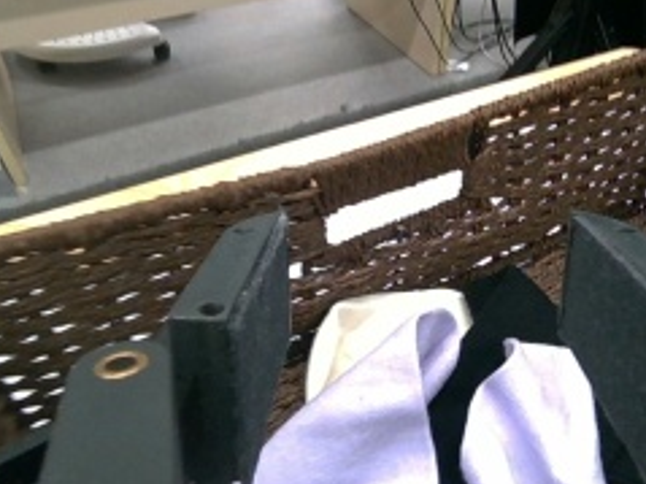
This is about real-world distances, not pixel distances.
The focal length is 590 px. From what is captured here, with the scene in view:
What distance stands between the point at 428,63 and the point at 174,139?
79.0 centimetres

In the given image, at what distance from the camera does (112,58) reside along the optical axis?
180.8 cm

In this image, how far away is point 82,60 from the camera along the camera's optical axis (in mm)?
1783

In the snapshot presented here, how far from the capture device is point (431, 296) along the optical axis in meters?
0.303

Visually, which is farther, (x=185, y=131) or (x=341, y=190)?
(x=185, y=131)

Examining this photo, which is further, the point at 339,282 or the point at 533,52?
the point at 533,52

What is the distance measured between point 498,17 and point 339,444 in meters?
1.816

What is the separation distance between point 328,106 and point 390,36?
1.424ft

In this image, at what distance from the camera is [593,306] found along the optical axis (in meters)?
0.089

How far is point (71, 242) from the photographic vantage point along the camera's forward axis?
0.719ft

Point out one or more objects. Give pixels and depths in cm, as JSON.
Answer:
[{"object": "black cloth", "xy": [509, 304], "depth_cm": 26.5}, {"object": "lilac cloth", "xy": [387, 455], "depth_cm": 22.4}]

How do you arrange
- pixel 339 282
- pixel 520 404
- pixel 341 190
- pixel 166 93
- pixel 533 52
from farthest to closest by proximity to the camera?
1. pixel 166 93
2. pixel 533 52
3. pixel 339 282
4. pixel 341 190
5. pixel 520 404

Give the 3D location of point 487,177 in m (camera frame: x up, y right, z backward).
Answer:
(0.033, 0.084, -0.292)

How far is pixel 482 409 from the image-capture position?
22.9 centimetres

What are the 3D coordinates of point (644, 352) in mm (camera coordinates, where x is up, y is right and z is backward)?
(-15, 43, -75)

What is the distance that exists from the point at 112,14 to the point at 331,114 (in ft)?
1.972

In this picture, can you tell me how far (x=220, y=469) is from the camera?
0.238ft

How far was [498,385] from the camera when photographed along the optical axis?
0.231m
